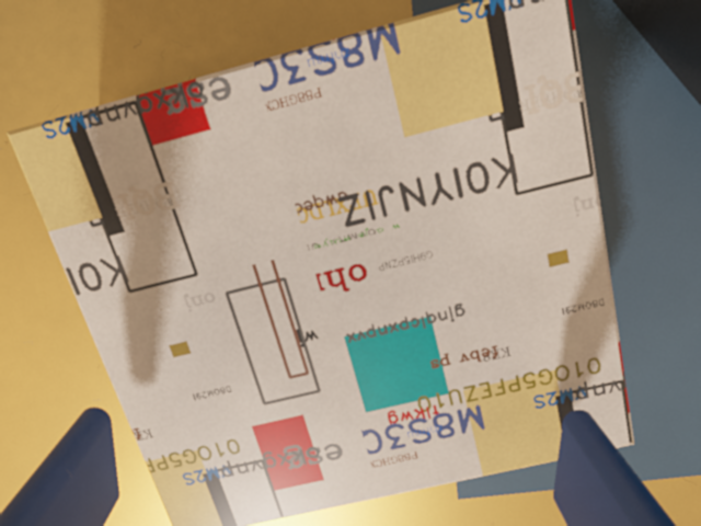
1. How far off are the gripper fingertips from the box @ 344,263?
38 mm
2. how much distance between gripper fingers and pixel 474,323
39 mm
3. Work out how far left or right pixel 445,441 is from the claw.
24 mm right
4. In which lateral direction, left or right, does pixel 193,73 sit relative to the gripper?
Left
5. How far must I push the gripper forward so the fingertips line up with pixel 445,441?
15 mm
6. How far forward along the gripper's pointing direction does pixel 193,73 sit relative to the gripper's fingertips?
58 mm
